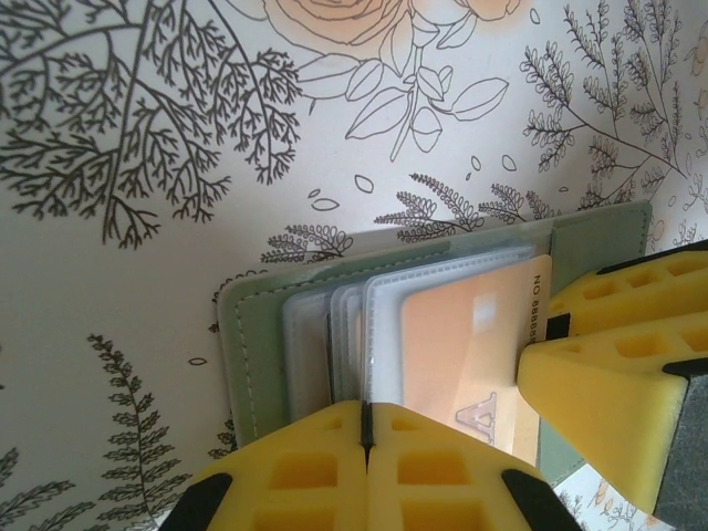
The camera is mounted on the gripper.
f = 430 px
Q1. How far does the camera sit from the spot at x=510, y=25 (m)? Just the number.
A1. 0.105

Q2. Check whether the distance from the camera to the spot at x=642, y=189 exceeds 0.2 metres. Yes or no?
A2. No.

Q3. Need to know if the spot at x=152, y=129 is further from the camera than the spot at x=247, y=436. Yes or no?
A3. No.

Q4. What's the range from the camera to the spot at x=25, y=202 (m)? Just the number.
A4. 0.062

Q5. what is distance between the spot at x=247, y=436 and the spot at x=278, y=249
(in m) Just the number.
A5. 0.040

